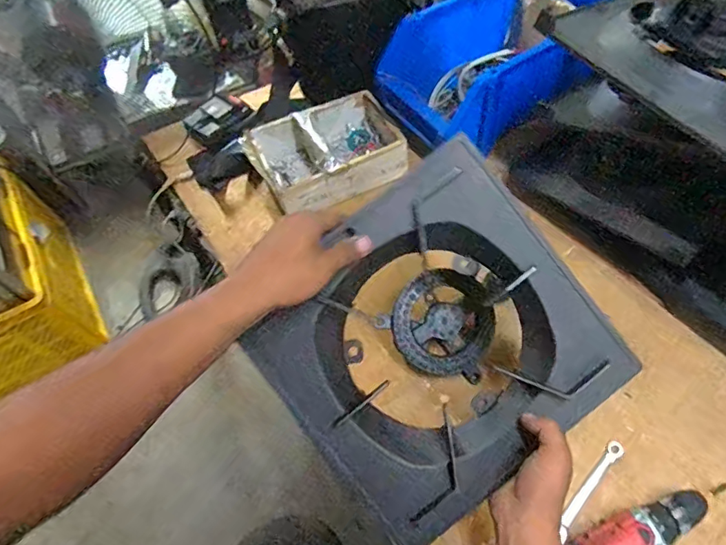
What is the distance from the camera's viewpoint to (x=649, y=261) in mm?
704

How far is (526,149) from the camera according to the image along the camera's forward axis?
764 millimetres

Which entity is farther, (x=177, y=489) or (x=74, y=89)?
(x=74, y=89)

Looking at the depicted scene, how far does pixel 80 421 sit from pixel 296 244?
0.659ft

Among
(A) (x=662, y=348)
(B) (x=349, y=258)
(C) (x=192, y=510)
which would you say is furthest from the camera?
(C) (x=192, y=510)

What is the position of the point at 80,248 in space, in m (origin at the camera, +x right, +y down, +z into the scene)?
(-0.930, -0.083, 1.800)

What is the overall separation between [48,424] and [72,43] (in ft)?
6.527

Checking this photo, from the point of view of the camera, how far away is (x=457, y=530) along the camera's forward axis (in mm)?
546

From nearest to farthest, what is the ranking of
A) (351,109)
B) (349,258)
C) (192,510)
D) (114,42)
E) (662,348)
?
1. (349,258)
2. (662,348)
3. (351,109)
4. (192,510)
5. (114,42)

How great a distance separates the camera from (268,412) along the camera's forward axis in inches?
59.82

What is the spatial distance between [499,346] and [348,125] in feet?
1.591

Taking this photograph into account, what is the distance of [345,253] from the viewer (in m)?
0.461

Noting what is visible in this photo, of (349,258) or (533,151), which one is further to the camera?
(533,151)

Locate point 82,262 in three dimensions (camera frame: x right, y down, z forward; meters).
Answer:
(-0.927, -0.035, 1.808)

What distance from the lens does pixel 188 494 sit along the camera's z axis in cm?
147.8

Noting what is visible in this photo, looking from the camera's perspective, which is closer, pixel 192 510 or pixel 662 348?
pixel 662 348

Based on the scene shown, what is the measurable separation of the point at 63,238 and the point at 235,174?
112.1cm

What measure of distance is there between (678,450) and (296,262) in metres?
0.500

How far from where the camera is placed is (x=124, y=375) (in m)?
0.390

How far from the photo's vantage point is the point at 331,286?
0.473 meters

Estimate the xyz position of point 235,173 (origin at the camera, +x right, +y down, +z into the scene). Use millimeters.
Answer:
(-212, -171, 887)

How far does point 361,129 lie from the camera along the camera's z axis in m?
0.881

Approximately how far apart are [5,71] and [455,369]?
7.165ft
